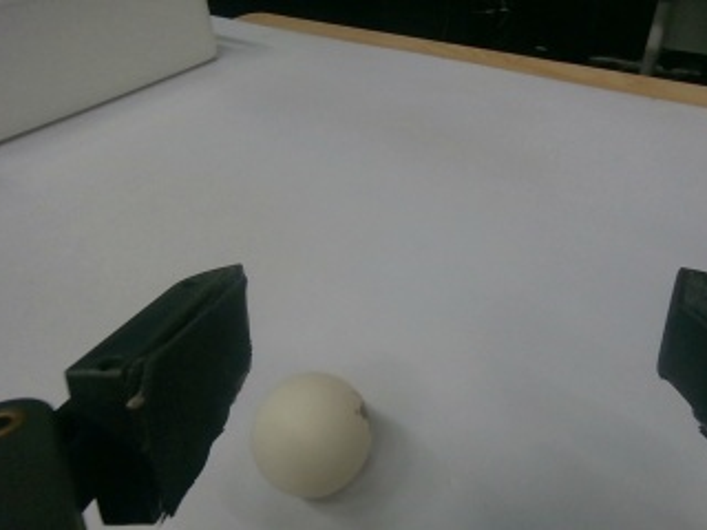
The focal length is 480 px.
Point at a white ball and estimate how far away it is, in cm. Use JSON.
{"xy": [310, 440], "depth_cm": 15.2}
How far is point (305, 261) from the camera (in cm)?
26.4
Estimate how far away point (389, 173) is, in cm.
33.1
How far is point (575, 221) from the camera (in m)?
0.282
